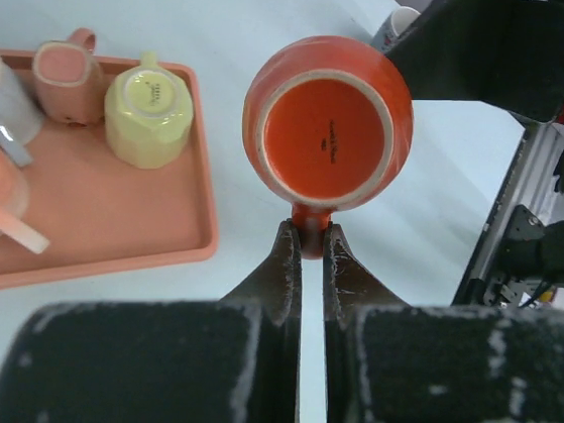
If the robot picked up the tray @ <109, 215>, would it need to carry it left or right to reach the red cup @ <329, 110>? right
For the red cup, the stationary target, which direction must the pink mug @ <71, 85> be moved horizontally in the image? right
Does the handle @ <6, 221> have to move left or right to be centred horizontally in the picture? right
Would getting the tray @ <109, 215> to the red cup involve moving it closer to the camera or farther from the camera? closer
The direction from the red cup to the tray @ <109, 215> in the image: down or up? down
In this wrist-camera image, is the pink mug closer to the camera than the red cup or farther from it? farther
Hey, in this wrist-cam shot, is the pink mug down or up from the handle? up
